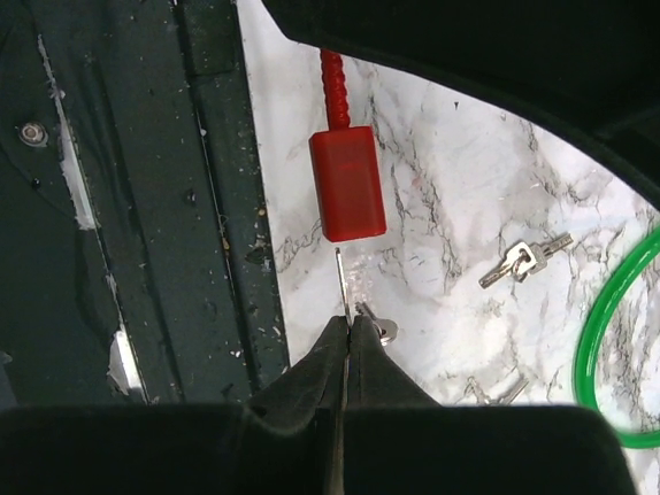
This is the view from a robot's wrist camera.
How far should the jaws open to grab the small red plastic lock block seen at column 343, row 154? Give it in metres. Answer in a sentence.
To grasp the small red plastic lock block seen at column 343, row 154, the gripper must open about 0.017 m.
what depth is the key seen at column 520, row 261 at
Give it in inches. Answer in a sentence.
From where the picture was taken, the key seen at column 520, row 261 is about 12.2 in away.
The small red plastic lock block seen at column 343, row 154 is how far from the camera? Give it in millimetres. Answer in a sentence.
The distance from the camera to the small red plastic lock block seen at column 343, row 154 is 124 mm.
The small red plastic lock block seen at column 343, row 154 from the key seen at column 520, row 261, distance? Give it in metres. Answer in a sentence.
distance from the small red plastic lock block seen at column 343, row 154 to the key seen at column 520, row 261 is roughly 0.217 m
